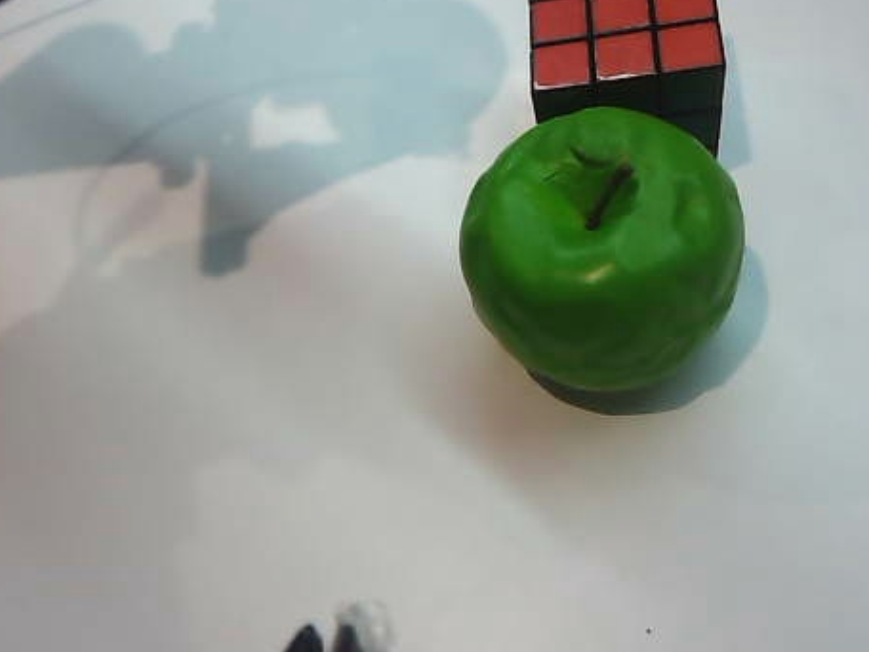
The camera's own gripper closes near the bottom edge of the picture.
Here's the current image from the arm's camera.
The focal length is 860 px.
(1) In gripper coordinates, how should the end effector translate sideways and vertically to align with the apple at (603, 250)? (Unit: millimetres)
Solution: right: 55 mm and down: 23 mm
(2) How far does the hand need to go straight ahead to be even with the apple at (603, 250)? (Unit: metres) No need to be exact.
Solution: 0.14 m
